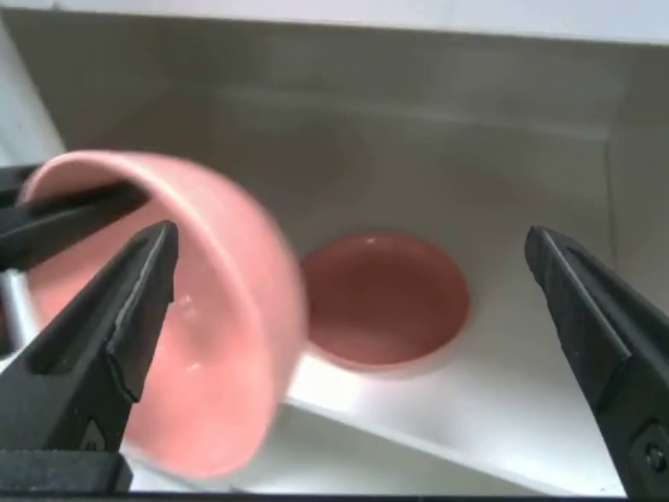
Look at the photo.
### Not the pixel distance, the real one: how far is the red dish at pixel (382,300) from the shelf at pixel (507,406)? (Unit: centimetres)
About 14.4 cm apart.

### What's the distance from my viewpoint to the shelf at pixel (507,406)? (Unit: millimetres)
I'd estimate 382 mm.

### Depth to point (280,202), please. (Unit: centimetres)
59.9 cm, roughly.

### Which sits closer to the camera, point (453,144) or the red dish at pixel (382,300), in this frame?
The red dish at pixel (382,300) is nearer the lens.

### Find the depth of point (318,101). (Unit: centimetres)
Close to 75.7 cm.

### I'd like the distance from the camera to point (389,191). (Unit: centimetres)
It's roughly 60.5 cm from the lens.

